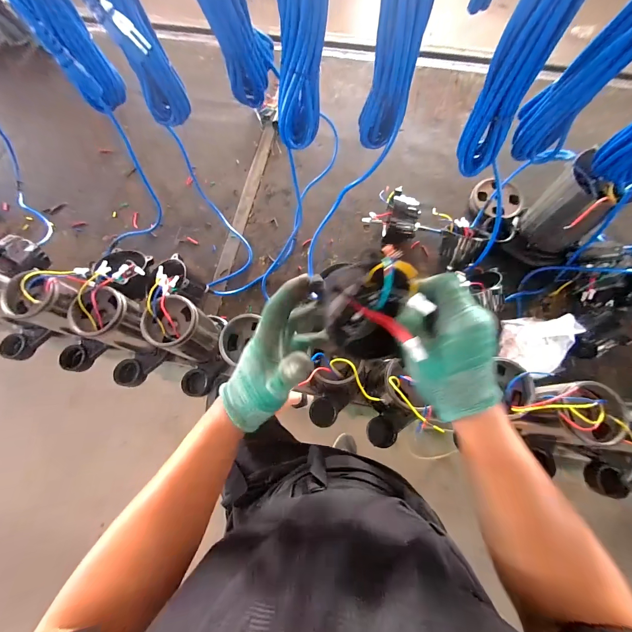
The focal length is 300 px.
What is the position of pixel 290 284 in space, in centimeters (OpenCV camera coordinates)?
(-2.5, -3.2, 29.8)

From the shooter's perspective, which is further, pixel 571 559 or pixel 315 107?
pixel 315 107

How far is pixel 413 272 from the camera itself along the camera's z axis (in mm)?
284

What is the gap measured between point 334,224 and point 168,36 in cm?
90.1

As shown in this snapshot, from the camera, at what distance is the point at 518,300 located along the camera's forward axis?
642mm

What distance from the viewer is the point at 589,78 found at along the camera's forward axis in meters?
0.32

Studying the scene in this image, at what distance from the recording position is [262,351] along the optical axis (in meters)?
0.30

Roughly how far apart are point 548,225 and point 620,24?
390mm

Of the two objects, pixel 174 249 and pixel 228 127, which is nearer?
pixel 174 249

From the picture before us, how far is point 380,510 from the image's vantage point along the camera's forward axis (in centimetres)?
34.2

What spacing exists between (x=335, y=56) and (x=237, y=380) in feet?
3.83

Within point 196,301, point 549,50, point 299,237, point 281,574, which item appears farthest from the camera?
point 299,237

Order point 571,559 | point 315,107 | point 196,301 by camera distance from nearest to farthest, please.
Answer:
point 571,559 → point 315,107 → point 196,301

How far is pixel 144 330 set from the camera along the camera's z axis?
49.0 centimetres

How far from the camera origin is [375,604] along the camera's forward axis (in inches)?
8.40

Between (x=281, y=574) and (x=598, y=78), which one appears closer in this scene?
(x=281, y=574)

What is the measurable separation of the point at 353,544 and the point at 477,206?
2.406ft

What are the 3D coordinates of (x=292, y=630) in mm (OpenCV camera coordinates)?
(-15, 206, 194)

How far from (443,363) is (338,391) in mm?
364

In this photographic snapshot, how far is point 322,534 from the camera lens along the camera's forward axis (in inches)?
11.52

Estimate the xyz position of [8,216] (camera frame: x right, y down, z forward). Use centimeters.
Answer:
(-83.2, -26.8, 80.2)

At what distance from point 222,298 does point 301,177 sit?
389 mm

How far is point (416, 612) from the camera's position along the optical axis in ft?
0.67
